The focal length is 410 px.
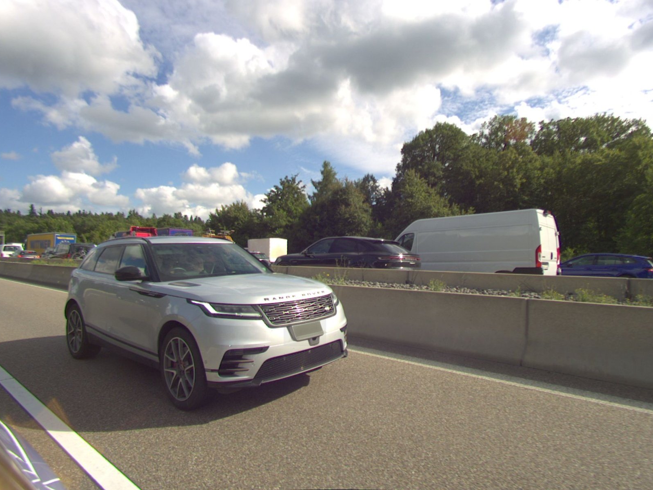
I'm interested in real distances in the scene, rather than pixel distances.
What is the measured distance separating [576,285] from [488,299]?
1497mm

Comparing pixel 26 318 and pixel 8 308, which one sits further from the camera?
pixel 8 308

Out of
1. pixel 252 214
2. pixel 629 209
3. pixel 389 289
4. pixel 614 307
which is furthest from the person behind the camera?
pixel 252 214

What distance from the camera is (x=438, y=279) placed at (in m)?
7.33

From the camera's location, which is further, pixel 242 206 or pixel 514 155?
pixel 242 206

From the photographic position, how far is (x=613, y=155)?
130 feet

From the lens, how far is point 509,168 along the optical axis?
4480 cm

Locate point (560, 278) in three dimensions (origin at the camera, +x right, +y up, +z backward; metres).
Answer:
(3.49, -0.48, -5.96)

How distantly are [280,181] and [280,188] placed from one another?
6.42ft

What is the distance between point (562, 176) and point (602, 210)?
19.0 feet

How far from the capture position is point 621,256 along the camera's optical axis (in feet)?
52.6

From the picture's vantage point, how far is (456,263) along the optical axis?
1230 centimetres

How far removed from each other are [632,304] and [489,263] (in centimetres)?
699

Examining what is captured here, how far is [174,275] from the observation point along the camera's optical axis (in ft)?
19.5

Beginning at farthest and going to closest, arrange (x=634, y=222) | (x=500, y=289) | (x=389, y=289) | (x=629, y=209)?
(x=629, y=209), (x=634, y=222), (x=389, y=289), (x=500, y=289)

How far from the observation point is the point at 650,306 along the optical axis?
4.41 metres

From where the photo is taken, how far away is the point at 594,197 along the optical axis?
39781mm

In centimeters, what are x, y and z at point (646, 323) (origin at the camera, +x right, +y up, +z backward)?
(345, -82, -428)

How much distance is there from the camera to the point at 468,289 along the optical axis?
6650mm

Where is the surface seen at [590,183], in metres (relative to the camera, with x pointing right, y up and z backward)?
(26.33, 6.00, -39.63)

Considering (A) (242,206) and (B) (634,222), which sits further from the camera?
(A) (242,206)

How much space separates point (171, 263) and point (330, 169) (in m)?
56.4

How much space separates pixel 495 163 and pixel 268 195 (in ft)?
102
